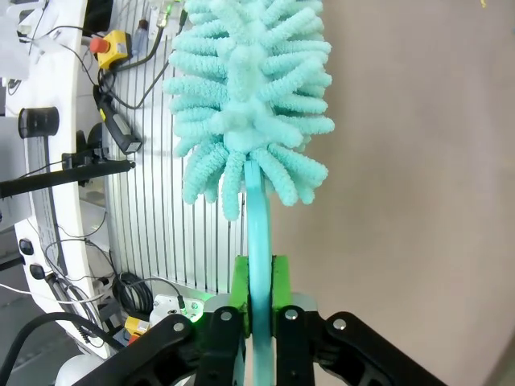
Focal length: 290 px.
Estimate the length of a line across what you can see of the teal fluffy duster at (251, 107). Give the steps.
Real size ≈ 6.4 cm
Edge pixels: (171, 111), (326, 105)
Size in pixels = √((326 - 171)² + (111 - 105)²) = 155 px
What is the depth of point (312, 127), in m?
0.114
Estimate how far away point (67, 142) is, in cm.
62.8
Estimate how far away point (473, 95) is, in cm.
26.5
